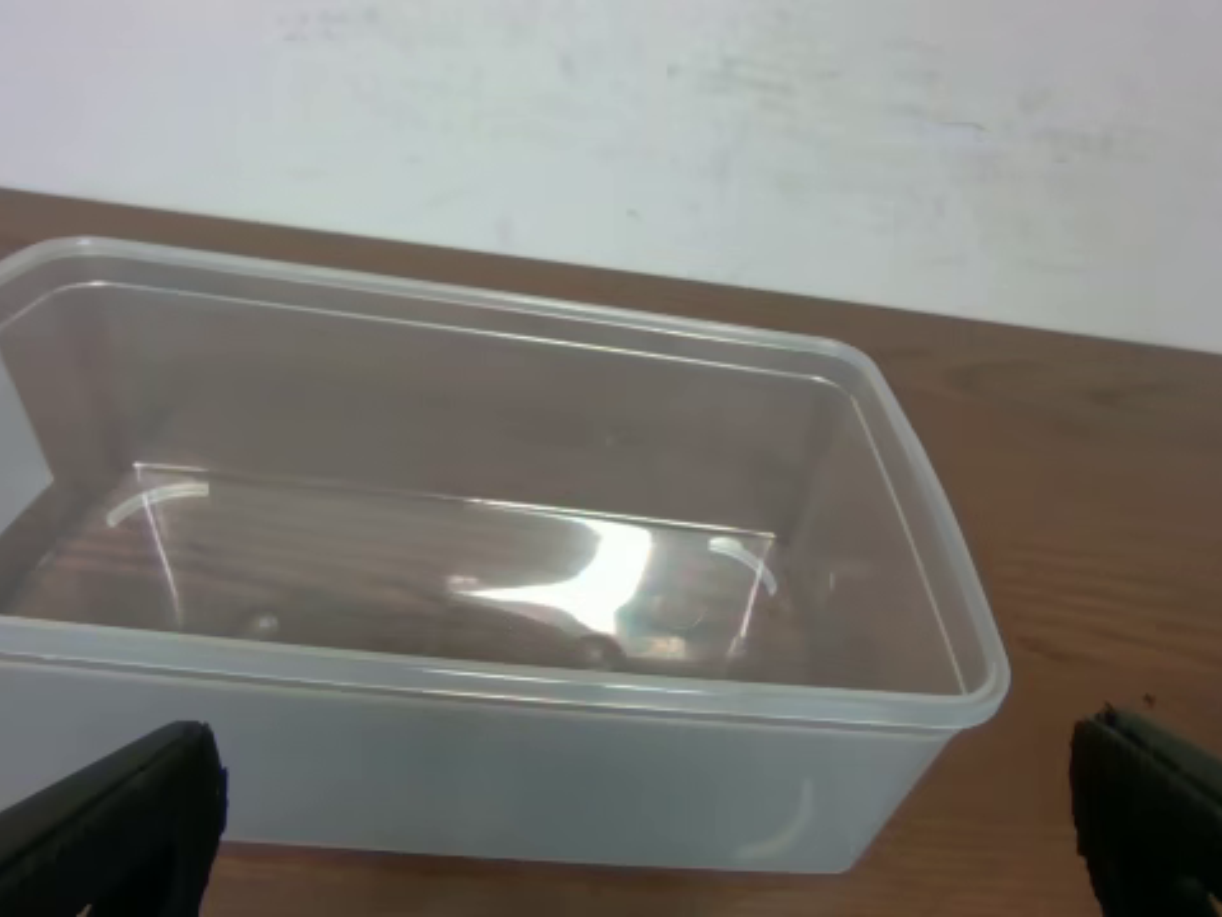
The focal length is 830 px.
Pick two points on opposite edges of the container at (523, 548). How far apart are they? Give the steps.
Actual span ≈ 19.7 cm
Edges: (407, 849), (445, 290)
Span in the image = √((445 - 407)² + (849 - 290)²) = 560 px
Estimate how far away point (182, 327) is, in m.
0.32
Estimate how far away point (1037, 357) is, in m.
0.61
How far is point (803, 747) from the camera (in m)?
0.21
